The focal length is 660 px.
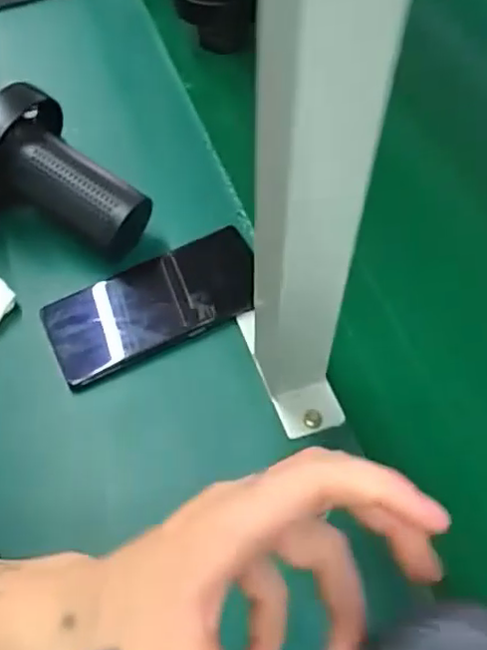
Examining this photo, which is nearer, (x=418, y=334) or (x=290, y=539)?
(x=290, y=539)

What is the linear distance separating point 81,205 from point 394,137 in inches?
16.77

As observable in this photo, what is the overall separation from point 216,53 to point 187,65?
0.137ft

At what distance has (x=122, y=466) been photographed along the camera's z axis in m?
0.480

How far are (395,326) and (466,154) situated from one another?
0.240 meters

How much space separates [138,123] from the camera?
60.4 centimetres

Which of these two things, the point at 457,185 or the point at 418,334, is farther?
the point at 418,334

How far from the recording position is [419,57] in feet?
2.399

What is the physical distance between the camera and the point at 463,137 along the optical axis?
2.424ft

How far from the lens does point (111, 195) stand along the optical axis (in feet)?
1.515

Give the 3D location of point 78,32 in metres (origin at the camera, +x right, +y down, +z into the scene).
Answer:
(-0.168, -0.298, 0.642)

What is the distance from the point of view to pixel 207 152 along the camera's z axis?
1.857 ft

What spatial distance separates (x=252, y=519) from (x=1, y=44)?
609 millimetres

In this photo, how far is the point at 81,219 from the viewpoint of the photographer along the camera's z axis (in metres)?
0.464

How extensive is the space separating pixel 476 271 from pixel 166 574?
69.4 centimetres

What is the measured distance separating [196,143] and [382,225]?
33.1 centimetres

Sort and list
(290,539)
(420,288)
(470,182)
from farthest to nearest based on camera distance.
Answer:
1. (420,288)
2. (470,182)
3. (290,539)

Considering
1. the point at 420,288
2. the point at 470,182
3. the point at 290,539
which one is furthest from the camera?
the point at 420,288

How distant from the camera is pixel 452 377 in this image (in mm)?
879

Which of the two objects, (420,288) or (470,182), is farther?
(420,288)

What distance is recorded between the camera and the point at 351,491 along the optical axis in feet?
0.721

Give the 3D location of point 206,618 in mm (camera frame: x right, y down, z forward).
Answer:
(-13, 96, 221)

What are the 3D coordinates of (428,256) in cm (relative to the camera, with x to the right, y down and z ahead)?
(23.0, -8.8, 83.3)
